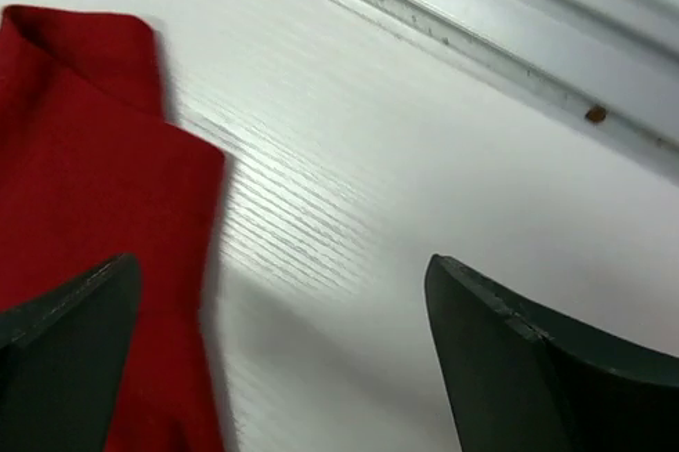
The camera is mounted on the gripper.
The TCP must translate sideways to align with the red cloth located at <58, 172>, by 83 millimeters to the left.
The red cloth located at <58, 172> lies ahead of the gripper tips, along the gripper axis, by 56 millimeters.
